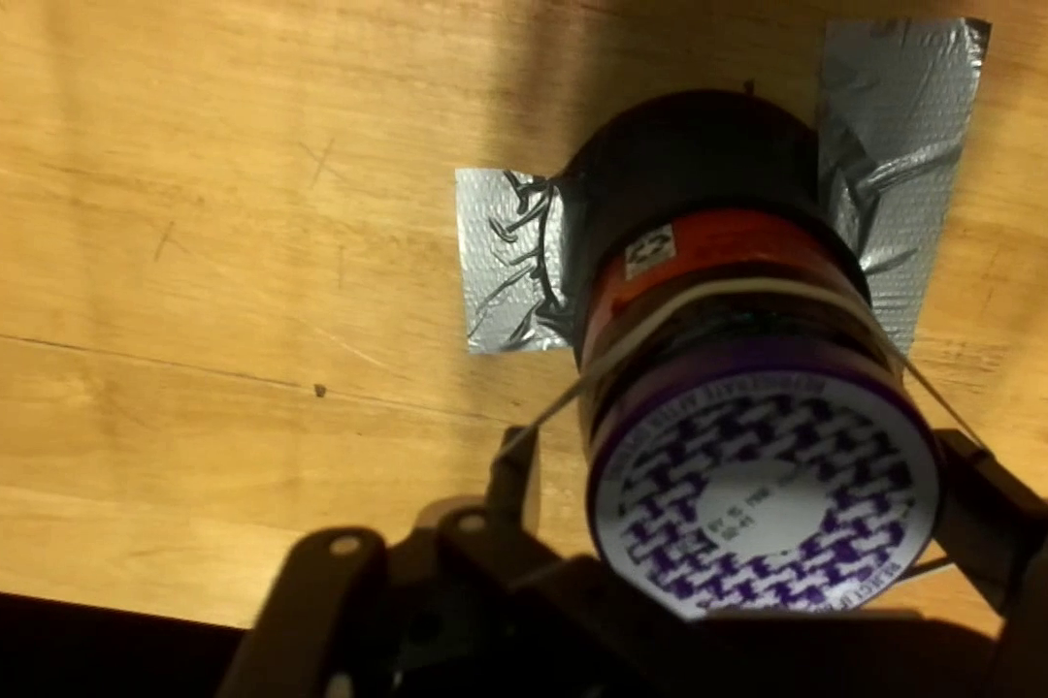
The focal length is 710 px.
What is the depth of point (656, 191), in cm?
18.8
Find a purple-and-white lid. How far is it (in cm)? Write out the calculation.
Position in the image: (763, 491)
Edge pixels: (591, 486), (937, 470)
Size in pixels = √((937 − 591)² + (486 − 470)²) = 346 px
Real size ≈ 6.2 cm
Depth = focal length × real size ÷ size in pixels = 710 × 6.2 ÷ 346 = 12.7 cm
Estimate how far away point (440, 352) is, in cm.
27.3
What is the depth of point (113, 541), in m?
0.324
